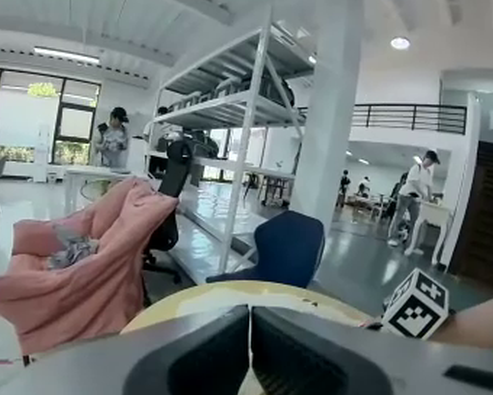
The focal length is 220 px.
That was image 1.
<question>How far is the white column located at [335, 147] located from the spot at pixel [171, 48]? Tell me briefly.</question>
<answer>Just about 12.1ft.</answer>
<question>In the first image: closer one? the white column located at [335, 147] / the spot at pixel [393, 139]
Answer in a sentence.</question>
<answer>The white column located at [335, 147] is nearer the lens.</answer>
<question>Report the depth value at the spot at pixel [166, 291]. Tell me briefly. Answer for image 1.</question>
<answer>Depth: 5.1ft.</answer>
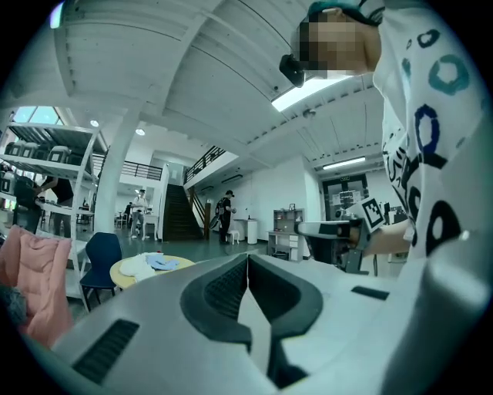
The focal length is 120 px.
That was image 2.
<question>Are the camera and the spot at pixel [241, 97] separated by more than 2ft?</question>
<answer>Yep</answer>
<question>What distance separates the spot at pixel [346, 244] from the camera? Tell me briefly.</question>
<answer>Close to 0.6ft.</answer>
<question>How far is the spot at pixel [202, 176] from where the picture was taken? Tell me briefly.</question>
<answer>Around 14.5ft.</answer>
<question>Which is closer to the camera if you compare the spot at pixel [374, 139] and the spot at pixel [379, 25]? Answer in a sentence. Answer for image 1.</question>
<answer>The spot at pixel [379, 25] sits closer.</answer>
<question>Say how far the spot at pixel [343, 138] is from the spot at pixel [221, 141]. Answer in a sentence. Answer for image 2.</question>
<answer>My estimate is 9.5ft.</answer>
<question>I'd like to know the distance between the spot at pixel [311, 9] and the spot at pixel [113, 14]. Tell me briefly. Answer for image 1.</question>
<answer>About 8.9ft, straight-line.</answer>
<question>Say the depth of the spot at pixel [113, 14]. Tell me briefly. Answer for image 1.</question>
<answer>Roughly 7.4ft.</answer>
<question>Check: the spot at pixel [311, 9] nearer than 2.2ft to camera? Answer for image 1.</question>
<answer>Nope</answer>
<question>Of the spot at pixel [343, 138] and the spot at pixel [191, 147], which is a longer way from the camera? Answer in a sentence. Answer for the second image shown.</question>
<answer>That would be the spot at pixel [191, 147].</answer>
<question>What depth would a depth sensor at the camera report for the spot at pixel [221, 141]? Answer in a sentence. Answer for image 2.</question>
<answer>I'd estimate 7.7ft.</answer>
